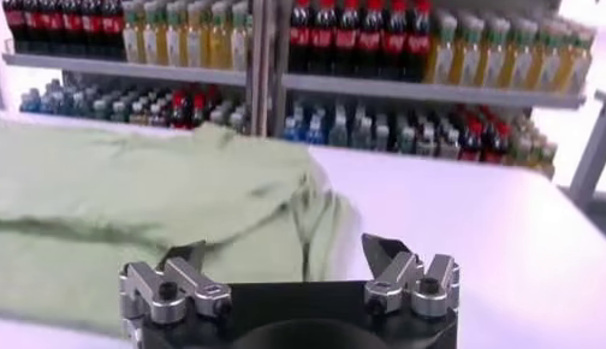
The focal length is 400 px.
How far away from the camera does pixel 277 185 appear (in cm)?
44.7

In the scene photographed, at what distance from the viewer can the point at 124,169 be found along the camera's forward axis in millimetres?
466

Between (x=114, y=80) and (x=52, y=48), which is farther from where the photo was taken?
(x=114, y=80)

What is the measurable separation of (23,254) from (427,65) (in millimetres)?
1162

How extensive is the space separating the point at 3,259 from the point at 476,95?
47.16 inches

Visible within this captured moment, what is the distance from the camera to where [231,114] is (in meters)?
1.40

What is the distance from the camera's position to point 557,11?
4.570ft

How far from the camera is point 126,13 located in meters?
1.21

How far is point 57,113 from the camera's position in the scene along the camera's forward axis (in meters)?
1.37

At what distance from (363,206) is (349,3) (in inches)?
35.72

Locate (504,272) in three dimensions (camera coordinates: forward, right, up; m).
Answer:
(0.356, 0.172, -0.084)

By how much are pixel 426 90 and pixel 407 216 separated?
872 millimetres

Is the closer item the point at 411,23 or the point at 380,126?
the point at 411,23

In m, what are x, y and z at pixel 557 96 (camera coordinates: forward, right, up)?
(1.188, 0.732, 0.225)

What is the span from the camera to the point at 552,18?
1239 millimetres

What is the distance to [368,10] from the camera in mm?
1165

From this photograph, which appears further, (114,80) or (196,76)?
(114,80)
